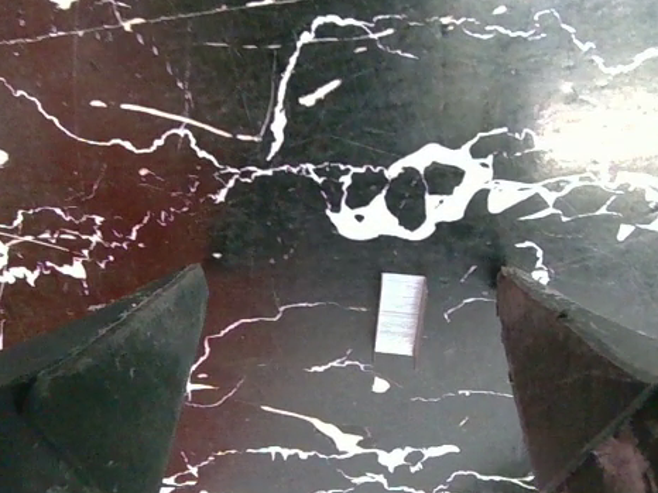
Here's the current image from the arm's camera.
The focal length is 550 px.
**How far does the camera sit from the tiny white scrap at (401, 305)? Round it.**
About 6 inches

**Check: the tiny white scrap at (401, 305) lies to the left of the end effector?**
No

